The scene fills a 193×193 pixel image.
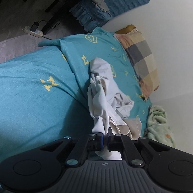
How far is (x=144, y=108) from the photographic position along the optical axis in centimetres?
92.5

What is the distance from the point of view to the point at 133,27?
989 millimetres

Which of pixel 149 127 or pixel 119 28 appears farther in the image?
pixel 119 28

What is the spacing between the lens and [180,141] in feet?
2.605

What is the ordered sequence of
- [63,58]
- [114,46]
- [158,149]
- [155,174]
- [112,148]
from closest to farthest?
[155,174], [158,149], [112,148], [63,58], [114,46]

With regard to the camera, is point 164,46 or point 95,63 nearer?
point 95,63

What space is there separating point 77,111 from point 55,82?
9.7 centimetres

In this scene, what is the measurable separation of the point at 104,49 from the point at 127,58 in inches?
16.48

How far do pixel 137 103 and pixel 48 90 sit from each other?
29.07 inches

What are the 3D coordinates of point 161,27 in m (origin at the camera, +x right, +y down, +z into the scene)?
(0.735, -0.825, 0.940)

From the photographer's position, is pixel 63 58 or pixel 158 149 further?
pixel 63 58

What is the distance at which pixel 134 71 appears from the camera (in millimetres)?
947

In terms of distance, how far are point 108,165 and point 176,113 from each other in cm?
144.4

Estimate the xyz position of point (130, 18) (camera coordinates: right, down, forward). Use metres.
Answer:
(0.378, -0.938, 1.019)

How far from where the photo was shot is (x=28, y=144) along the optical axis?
0.166m

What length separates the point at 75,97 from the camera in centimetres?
29.6

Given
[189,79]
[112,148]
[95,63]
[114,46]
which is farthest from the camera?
[189,79]

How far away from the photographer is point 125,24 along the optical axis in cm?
108.9

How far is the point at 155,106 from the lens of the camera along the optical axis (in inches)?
40.46

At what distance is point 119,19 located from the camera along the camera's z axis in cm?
107.2

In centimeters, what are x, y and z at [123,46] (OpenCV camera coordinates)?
(23.7, -45.5, 89.3)

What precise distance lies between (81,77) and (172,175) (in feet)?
1.044

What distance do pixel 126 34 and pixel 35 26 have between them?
0.826 meters
